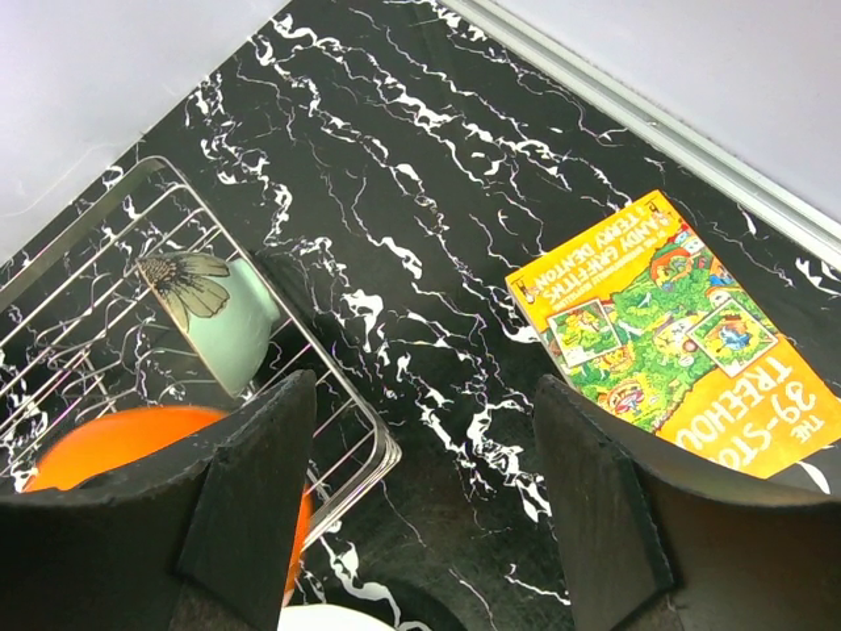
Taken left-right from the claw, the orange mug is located 11.0 centimeters to the left.
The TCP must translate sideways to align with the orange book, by 15.0 centimeters to the right.
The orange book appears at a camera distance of 35.2 centimeters.
